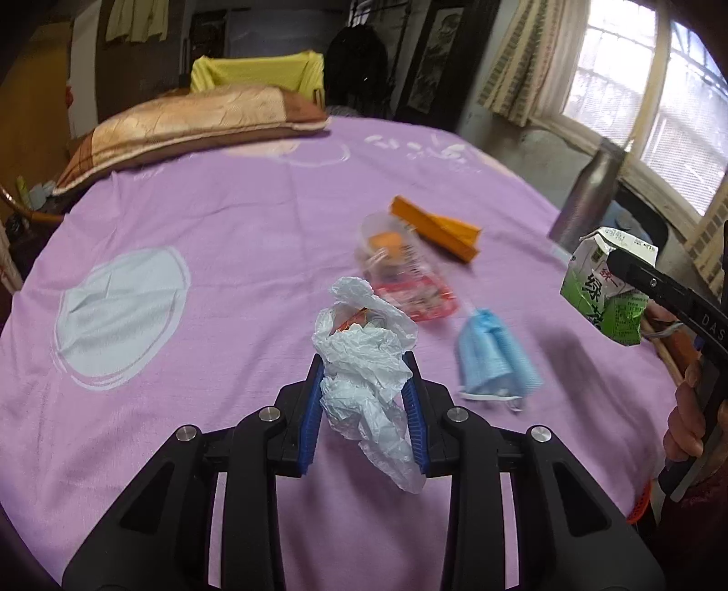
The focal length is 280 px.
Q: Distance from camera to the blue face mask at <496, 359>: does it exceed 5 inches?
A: Yes
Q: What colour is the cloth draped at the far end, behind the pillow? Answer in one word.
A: Yellow
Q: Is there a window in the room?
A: Yes, there is a window on the right side of the room.
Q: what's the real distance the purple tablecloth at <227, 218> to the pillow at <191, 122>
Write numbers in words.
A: Twelve inches
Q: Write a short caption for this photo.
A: Gripper picking up litter from a bed
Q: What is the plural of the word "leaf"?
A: The plural of "leaf" is "leaves".
